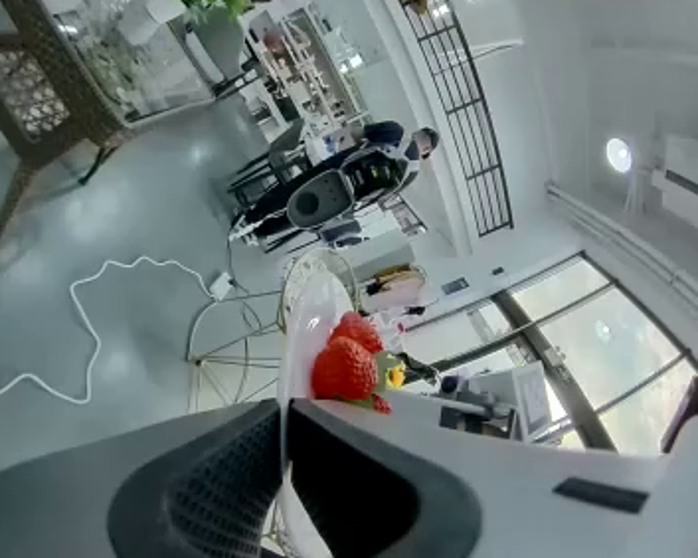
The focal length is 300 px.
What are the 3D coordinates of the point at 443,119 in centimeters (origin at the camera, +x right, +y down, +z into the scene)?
(168.4, -261.9, 468.4)

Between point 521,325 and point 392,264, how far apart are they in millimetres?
2509

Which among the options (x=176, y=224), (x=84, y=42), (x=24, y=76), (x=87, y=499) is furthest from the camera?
(x=176, y=224)

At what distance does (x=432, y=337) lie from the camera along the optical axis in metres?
5.406

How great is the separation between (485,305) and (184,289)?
17.662 feet

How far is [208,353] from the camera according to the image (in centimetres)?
128.9

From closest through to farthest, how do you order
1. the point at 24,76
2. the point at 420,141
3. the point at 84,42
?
the point at 84,42 → the point at 24,76 → the point at 420,141

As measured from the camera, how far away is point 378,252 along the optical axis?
18.487 feet

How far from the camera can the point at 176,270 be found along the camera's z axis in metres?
1.285

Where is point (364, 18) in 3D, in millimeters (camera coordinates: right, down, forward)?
(458, -4076, 3835)

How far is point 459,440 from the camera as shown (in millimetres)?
81

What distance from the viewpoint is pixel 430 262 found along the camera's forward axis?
19.598 feet

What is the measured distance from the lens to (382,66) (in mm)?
4295

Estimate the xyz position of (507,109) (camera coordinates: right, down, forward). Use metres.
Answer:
(3.064, -3.028, 4.972)

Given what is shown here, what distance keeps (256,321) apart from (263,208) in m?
0.836

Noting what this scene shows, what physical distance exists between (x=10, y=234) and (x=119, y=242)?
45.7cm

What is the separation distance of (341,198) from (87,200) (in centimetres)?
143.6

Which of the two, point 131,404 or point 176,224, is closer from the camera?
point 131,404

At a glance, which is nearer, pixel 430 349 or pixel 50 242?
pixel 50 242

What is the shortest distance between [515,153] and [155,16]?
6358mm

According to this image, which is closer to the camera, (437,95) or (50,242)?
(50,242)

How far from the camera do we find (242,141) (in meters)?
3.189

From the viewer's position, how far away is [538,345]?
463.4cm
